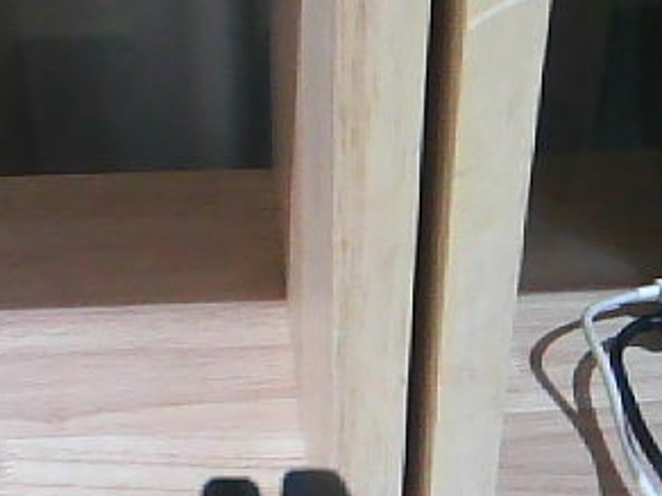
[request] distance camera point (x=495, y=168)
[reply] Depth: 23.4 centimeters.
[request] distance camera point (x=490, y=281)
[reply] Depth: 24.7 centimeters.
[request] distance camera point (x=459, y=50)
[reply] Depth: 22.2 centimeters.
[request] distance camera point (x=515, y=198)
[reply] Depth: 23.8 centimeters.
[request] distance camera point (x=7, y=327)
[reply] Depth: 41.9 centimeters.
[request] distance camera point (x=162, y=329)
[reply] Depth: 41.8 centimeters.
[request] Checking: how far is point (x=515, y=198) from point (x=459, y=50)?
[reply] Straight line: 3.5 centimeters.
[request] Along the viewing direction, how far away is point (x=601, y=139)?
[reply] Point (x=601, y=139) sits about 64.5 centimeters away.
